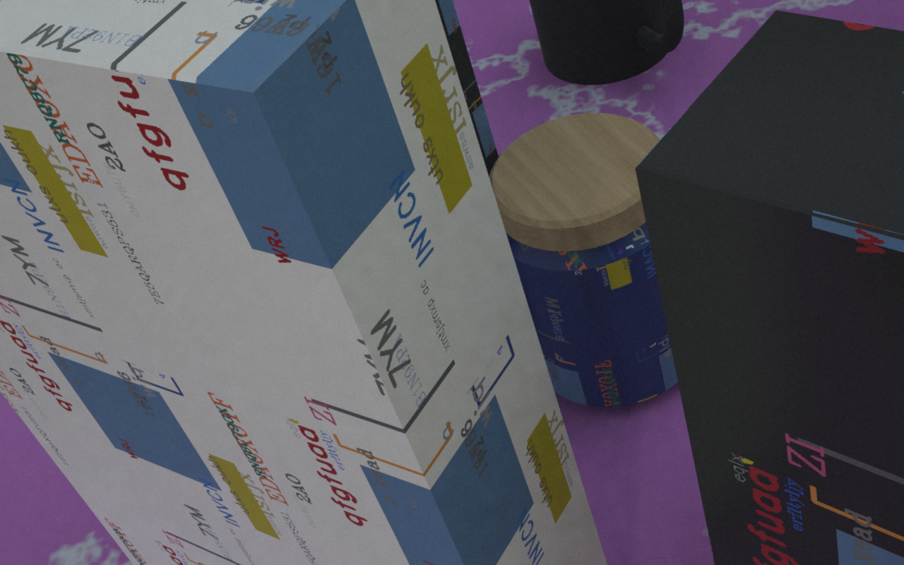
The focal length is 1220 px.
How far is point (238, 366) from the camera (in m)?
0.297
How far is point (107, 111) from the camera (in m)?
0.243
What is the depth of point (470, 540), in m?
0.309
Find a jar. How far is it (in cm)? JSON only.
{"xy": [587, 256], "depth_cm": 43.6}
